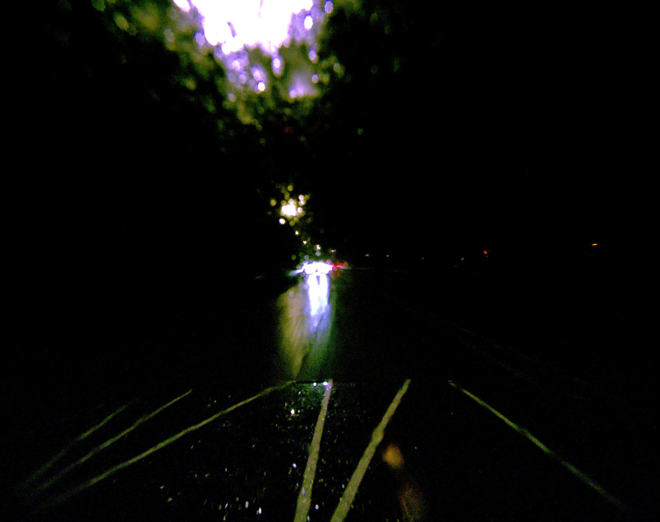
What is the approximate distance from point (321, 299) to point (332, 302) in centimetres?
78

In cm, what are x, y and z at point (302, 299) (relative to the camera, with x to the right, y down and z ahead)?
(-133, 166, 1070)

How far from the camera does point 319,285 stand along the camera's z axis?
1694cm

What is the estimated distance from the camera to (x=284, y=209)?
13308 millimetres

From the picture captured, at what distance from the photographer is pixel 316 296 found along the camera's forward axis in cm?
1133

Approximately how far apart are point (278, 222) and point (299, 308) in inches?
248

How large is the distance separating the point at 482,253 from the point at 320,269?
19.4 meters

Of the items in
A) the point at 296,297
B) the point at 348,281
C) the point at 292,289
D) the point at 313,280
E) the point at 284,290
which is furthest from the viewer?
the point at 313,280

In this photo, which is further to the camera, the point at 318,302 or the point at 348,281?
the point at 348,281

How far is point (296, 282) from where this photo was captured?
59.2ft

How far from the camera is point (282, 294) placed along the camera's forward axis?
40.0 ft

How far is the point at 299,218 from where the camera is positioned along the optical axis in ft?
119

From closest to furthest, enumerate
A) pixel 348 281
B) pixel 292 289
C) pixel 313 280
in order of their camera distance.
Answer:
pixel 292 289 < pixel 348 281 < pixel 313 280

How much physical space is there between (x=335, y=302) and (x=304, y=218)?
2897 centimetres

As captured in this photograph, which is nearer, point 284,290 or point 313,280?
point 284,290

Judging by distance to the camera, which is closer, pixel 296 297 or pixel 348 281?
pixel 296 297

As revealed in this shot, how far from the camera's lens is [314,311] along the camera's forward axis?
26.6ft

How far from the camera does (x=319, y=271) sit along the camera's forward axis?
108 feet

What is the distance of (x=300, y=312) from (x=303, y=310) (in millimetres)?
243

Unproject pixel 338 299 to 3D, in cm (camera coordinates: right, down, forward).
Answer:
(33, 157, 1022)

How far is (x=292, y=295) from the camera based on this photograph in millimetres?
12168

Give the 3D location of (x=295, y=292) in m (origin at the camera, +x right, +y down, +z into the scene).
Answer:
(-2.05, 1.65, 13.32)

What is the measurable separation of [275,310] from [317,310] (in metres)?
1.53
